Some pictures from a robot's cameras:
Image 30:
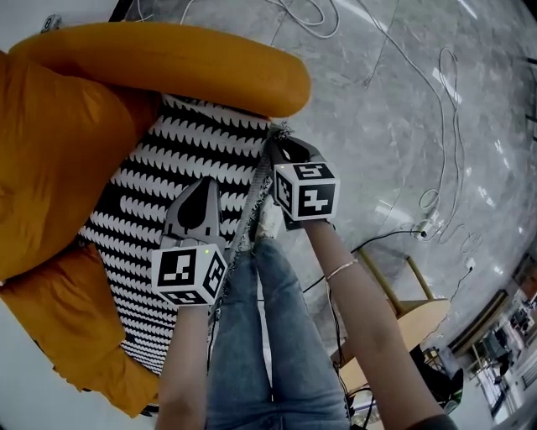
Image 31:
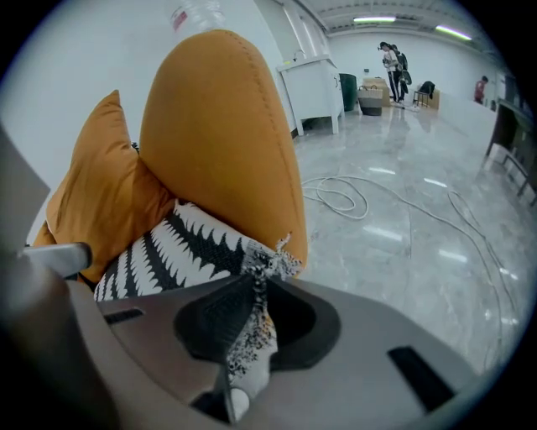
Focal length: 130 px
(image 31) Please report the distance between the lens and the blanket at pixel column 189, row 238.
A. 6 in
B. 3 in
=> A
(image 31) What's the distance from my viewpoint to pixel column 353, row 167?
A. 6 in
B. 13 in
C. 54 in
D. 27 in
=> D
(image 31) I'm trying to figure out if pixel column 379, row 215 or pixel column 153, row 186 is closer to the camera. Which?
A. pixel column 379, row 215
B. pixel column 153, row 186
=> B
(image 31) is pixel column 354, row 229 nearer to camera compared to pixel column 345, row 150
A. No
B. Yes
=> B
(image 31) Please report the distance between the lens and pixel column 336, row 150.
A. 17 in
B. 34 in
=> B
